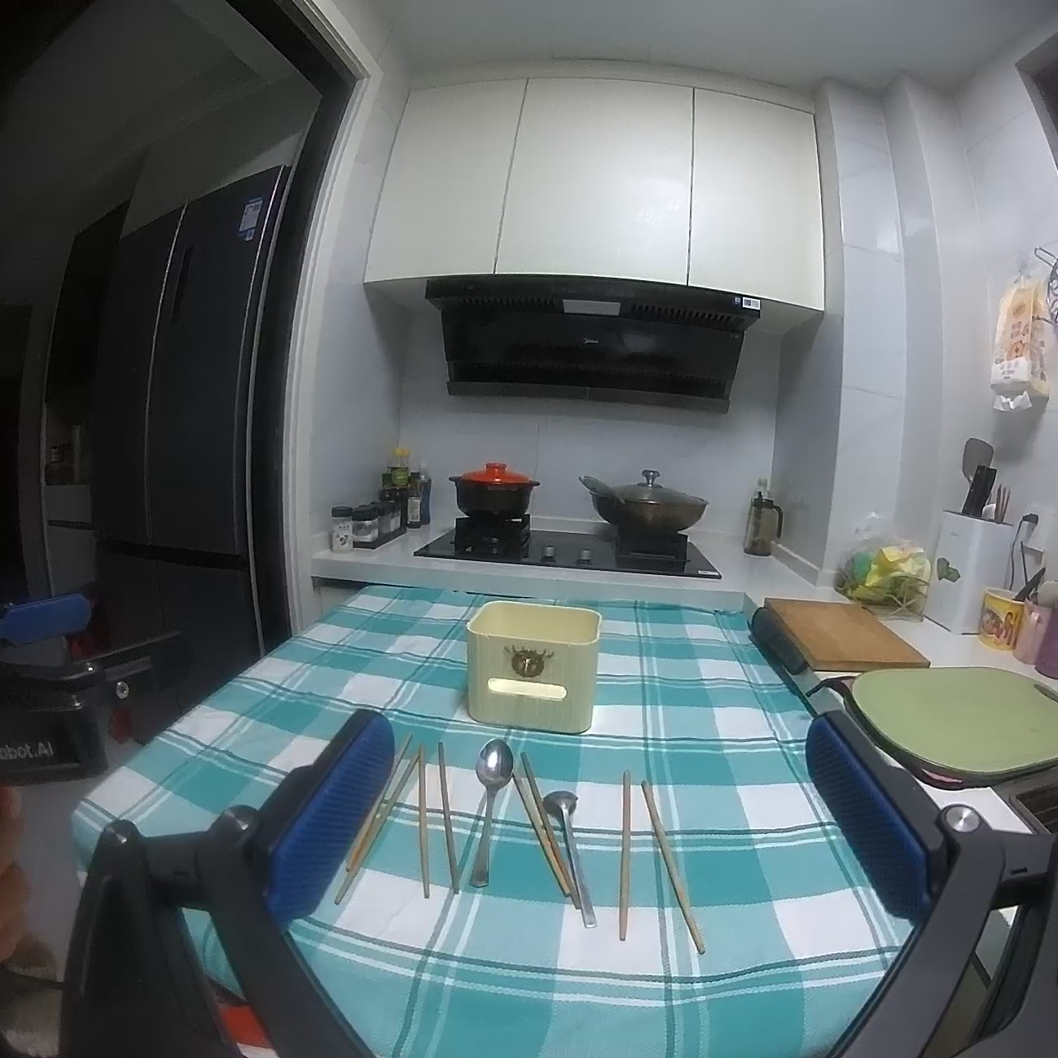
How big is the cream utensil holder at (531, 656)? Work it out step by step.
True size ≈ 15.6 cm
Opposite edges: (467, 660), (596, 673)
Size in pixels = √((596 − 467)² + (673 − 660)²) = 130 px
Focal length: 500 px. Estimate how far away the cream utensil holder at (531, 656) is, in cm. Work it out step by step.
Distance from the camera = focal length × true size ÷ size in pixels = 500 × 15.6 ÷ 130 = 60.0 cm
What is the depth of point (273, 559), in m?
1.00
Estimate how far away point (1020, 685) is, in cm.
56.5
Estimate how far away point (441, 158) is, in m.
1.02
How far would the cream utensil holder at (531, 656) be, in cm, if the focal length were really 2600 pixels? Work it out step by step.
Distance from the camera = focal length × true size ÷ size in pixels = 2600 × 15.6 ÷ 130 = 312.0 cm
